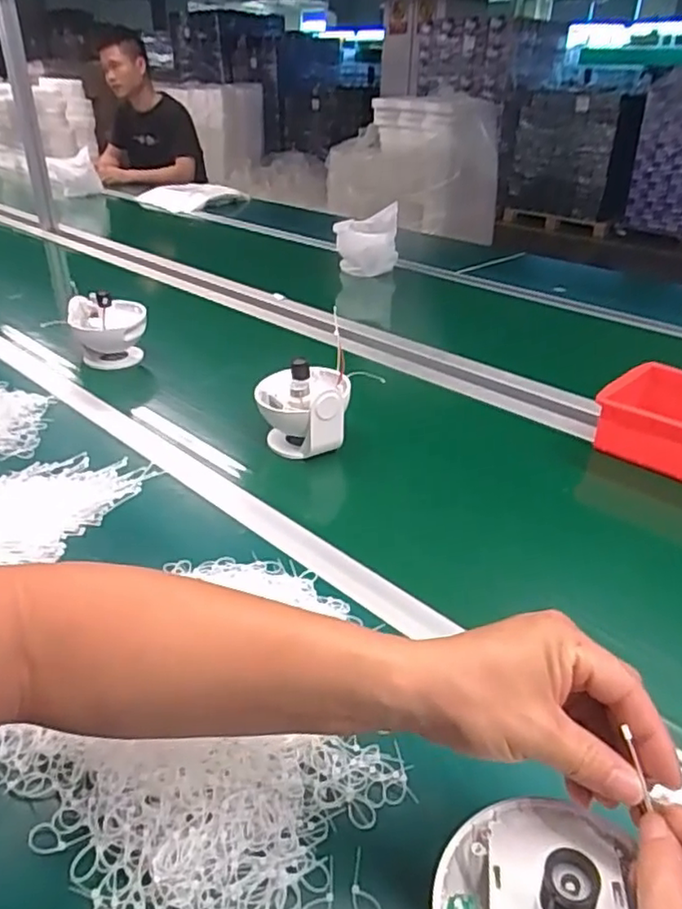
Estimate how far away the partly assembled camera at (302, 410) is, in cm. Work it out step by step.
Endpoints: (302, 359), (302, 460)
True size ≈ 13.0 cm
Apparent size = 460 - 359 = 101 px
Focal length ≈ 640 px
Distance from the camera = focal length × true size / apparent size = 640 × 13.0 / 101 = 82.4 cm
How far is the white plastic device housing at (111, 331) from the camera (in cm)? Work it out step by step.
Endpoints: (66, 321), (147, 321)
True size ≈ 13.4 cm
Apparent size = 147 - 66 = 81 px
Distance from the camera = focal length × true size / apparent size = 640 × 13.4 / 81 = 105.9 cm
